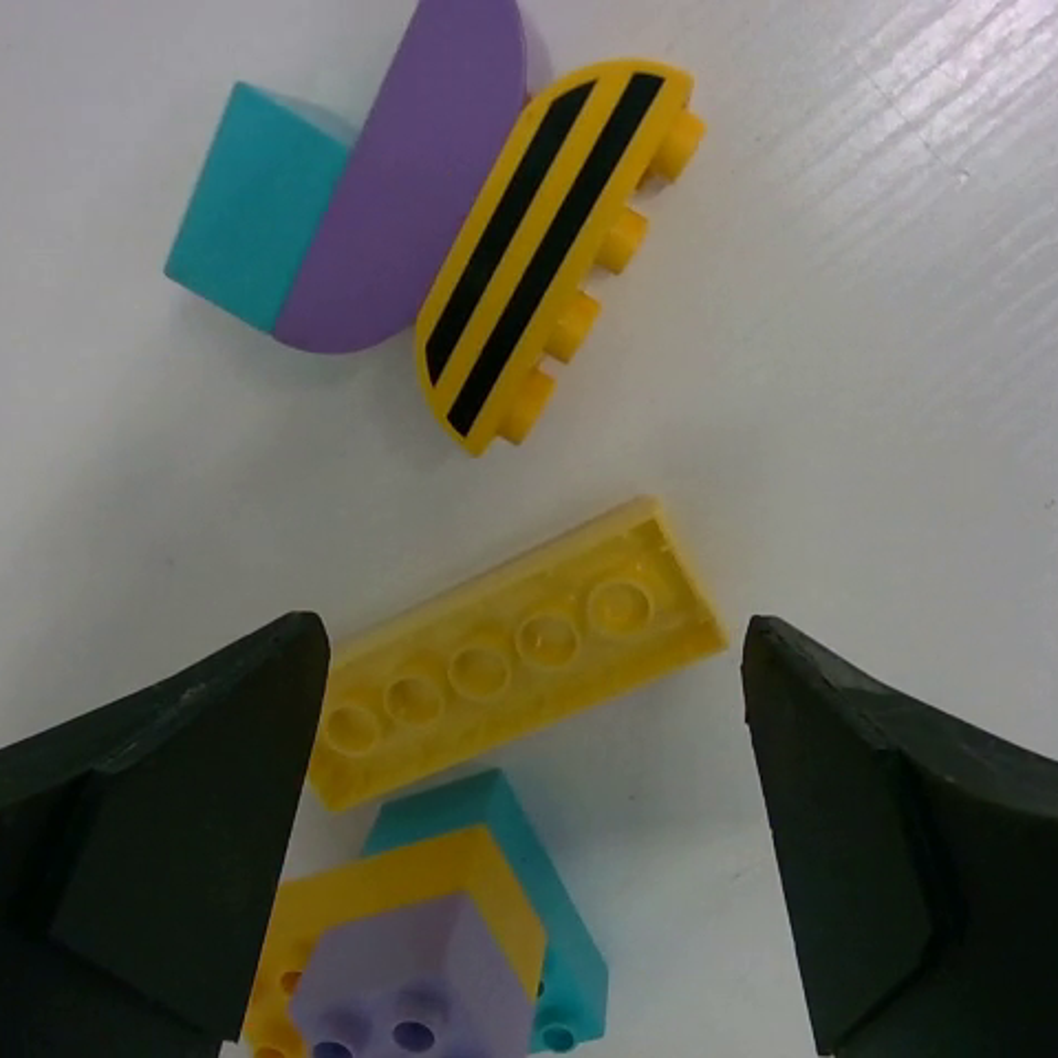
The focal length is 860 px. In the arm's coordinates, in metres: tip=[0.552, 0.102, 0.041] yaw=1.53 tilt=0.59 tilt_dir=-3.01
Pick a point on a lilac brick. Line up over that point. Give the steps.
Lilac brick: pixel (404, 981)
Where the gripper would land: (546, 593)
Gap right in the image: about -0.019 m
Gap up in the image: about -0.054 m
Image right, in the arm's axes = (cos(yaw), sin(yaw)) = (cos(1.53), sin(1.53)) = (0.041, 0.999)
Image up, in the arm's axes = (-sin(yaw), cos(yaw)) = (-0.999, 0.041)
Move = gap right * image right + gap up * image up = -0.019 * (0.041, 0.999) + (-0.054) * (-0.999, 0.041) = (0.053, -0.021) m
Goal = tip + move = (0.552, 0.102) + (0.053, -0.021) = (0.605, 0.081) m
Length of the move = sqrt(0.053^2 + (-0.021)^2) = 0.057 m
Lined up already (within 0.02 m)? 0.057 >= 0.02, so no
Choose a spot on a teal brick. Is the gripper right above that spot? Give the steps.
Teal brick: pixel (276, 159)
Where the gripper would land: (546, 593)
Gap right in the image: about -0.034 m
Gap up in the image: about 0.076 m
Image right, in the arm's axes = (cos(yaw), sin(yaw)) = (cos(1.53), sin(1.53)) = (0.041, 0.999)
Image up, in the arm's axes = (-sin(yaw), cos(yaw)) = (-0.999, 0.041)
Move = gap right * image right + gap up * image up = -0.034 * (0.041, 0.999) + 0.076 * (-0.999, 0.041) = (-0.077, -0.031) m
Goal = tip + move = (0.552, 0.102) + (-0.077, -0.031) = (0.475, 0.071) m
Length of the move = sqrt((-0.077)^2 + (-0.031)^2) = 0.083 m
Lined up (within 0.02 m)? 0.083 >= 0.02, so no
